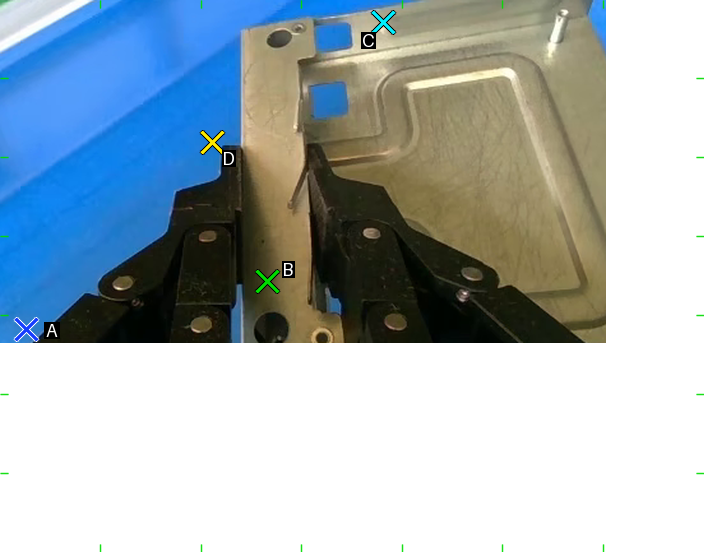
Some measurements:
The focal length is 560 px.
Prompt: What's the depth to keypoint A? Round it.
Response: 24 cm

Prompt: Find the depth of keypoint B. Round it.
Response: 15 cm

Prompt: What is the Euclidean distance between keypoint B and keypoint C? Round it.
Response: 10 cm

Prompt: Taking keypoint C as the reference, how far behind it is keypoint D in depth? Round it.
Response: 11 cm

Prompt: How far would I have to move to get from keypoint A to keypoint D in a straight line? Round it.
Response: 13 cm

